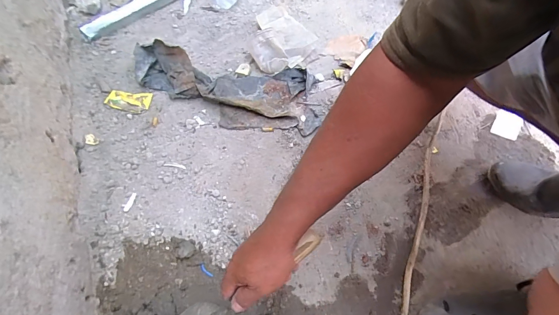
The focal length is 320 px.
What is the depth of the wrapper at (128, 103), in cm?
75.4
